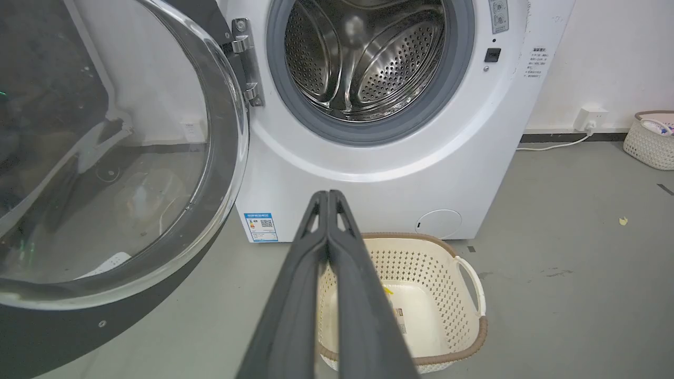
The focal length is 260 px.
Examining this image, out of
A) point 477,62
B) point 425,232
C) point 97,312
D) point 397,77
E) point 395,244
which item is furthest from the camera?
point 397,77

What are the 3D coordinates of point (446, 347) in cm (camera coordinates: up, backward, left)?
(-31.2, -47.6, -21.3)

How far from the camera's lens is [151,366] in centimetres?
49.9

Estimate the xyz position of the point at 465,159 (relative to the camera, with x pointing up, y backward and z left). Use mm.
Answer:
(49, -515, -265)

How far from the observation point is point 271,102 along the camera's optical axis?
0.47m

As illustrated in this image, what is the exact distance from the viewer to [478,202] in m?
0.59

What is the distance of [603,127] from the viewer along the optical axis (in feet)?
3.38

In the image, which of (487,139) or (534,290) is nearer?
(487,139)

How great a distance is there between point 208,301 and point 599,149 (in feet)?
5.04

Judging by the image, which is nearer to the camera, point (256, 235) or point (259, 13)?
point (259, 13)

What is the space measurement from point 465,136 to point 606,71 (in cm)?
92.6

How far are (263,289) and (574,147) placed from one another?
1.33 m

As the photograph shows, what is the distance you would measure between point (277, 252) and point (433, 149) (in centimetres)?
47.7

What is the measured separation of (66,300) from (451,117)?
56.1cm

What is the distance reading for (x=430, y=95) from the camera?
0.47 meters

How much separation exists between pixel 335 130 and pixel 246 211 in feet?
0.98

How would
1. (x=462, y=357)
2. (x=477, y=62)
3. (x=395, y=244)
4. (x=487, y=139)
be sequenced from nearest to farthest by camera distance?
1. (x=462, y=357)
2. (x=477, y=62)
3. (x=487, y=139)
4. (x=395, y=244)

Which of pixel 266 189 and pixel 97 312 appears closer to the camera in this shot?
pixel 97 312

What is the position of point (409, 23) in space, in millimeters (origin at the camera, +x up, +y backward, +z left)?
(442, -695, -207)

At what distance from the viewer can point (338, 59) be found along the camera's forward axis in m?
0.76

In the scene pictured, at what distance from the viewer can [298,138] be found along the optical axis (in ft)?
1.70

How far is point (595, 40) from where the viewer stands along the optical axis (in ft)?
2.73

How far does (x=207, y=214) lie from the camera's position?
12.50 inches
